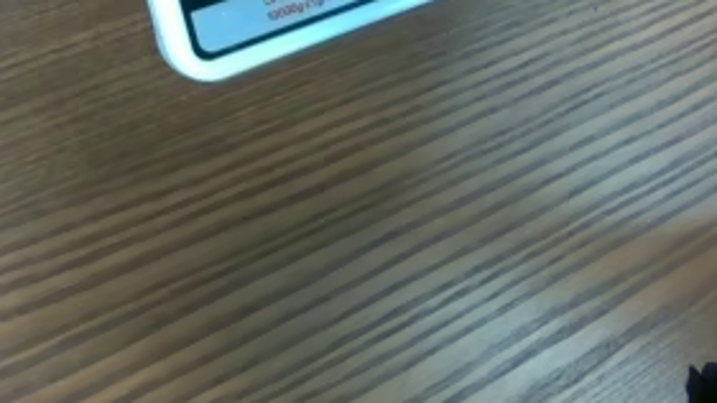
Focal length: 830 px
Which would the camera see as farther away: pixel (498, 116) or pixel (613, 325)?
pixel (613, 325)
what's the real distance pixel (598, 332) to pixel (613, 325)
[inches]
0.3 in
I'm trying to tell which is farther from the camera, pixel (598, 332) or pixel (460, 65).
pixel (598, 332)
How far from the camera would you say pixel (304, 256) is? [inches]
10.2 in
